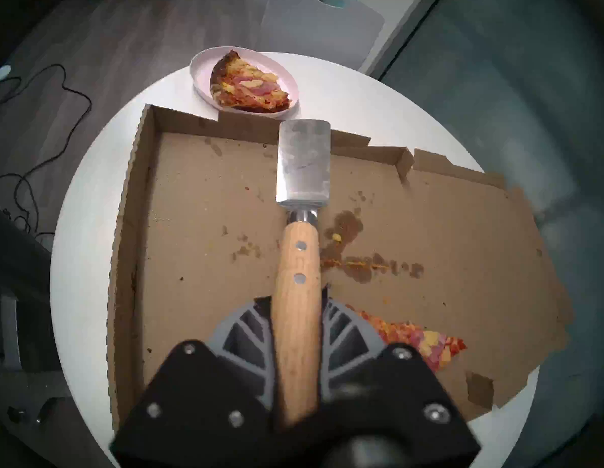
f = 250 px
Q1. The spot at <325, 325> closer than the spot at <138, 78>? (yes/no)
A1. yes

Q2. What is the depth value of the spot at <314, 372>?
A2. 8.4 cm

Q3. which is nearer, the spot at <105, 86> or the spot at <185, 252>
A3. the spot at <185, 252>

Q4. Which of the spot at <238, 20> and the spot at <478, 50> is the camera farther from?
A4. the spot at <238, 20>

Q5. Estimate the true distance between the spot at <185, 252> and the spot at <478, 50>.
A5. 107.8 cm

